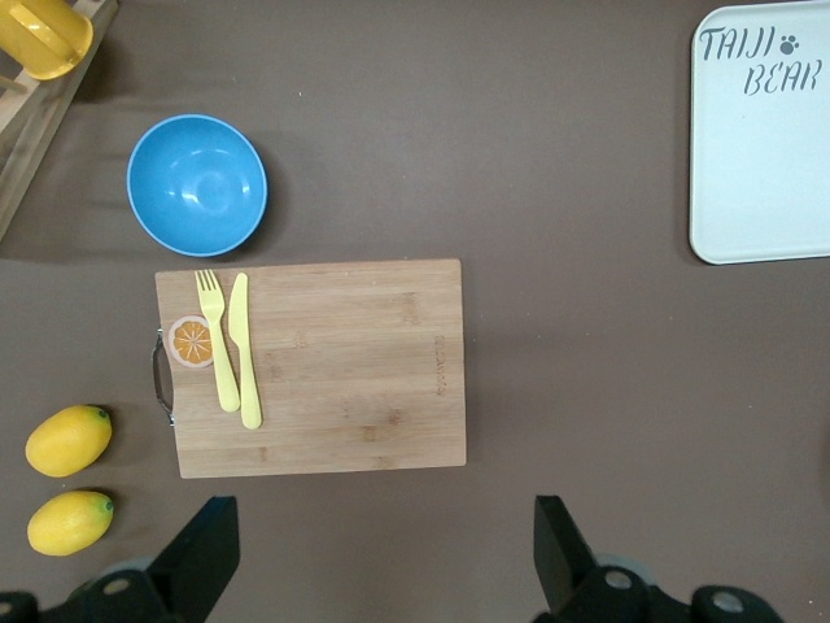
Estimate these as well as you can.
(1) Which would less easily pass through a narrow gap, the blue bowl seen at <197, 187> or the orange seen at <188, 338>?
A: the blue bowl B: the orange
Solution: A
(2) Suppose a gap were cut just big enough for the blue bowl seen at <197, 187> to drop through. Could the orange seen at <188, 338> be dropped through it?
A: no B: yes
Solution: B
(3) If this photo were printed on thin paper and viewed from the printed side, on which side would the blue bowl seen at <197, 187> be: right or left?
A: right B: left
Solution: B
